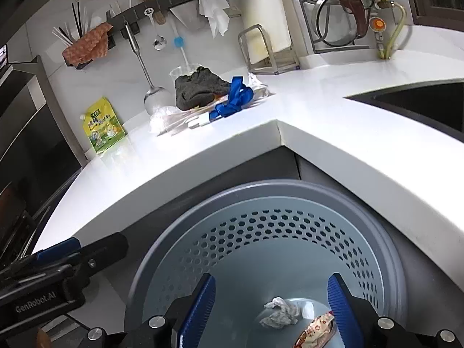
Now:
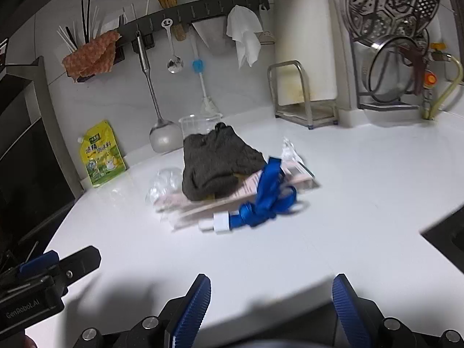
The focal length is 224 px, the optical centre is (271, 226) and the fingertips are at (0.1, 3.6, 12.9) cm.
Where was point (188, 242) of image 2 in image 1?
[181, 136]
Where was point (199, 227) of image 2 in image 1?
[189, 126]
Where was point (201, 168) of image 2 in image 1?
[188, 90]
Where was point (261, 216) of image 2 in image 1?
[231, 109]
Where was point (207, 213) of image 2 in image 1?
[194, 116]
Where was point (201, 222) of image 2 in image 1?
[190, 123]
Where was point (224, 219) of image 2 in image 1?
[206, 116]
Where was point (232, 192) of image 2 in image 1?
[211, 102]
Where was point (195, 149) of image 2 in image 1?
[183, 83]
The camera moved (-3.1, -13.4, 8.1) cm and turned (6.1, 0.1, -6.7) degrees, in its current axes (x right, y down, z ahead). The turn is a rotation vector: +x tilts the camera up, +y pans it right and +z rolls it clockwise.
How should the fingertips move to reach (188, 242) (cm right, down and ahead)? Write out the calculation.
Same point in image 1: (181, 136)
Lens distortion: too large to triangulate
Estimated depth ~ 22.5 cm
Right of the camera ~ -8.8 cm
Down from the camera ~ 1.7 cm
Offset = (right, down, depth) - fingertips = (-8.8, 1.7, 22.5) - (0.1, 3.6, 12.9) = (-8.9, -1.9, 9.6) cm
Would the fingertips close on that exact spot? no
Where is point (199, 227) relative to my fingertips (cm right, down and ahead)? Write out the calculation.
Same point in image 1: (189, 126)
Lens distortion: too large to triangulate
Estimated depth ~ 23.5 cm
Right of the camera ~ -7.8 cm
Down from the camera ~ 0.1 cm
Offset = (right, down, depth) - fingertips = (-7.8, 0.1, 23.5) - (0.1, 3.6, 12.9) = (-7.9, -3.5, 10.6) cm
Would the fingertips close on that exact spot? no
